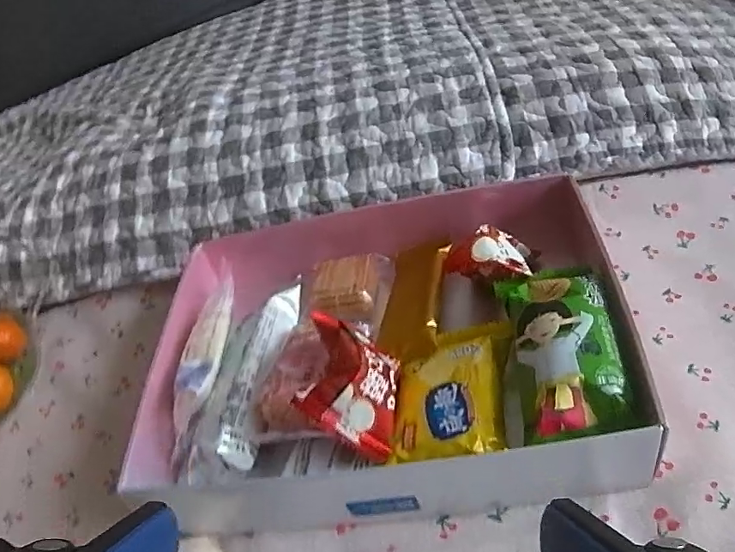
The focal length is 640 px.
Not the length, the width: how wide is the red packet seen at x=490, y=255 in centimetres? Number only.

4.3

depth from camera for the green packet seen at x=566, y=367
I need it in centimetres. Number only.

26.7

how far away is the green packet seen at x=566, y=367 from the pink box seen at x=547, y=212
I need it in centimetres. Number only.

14.9

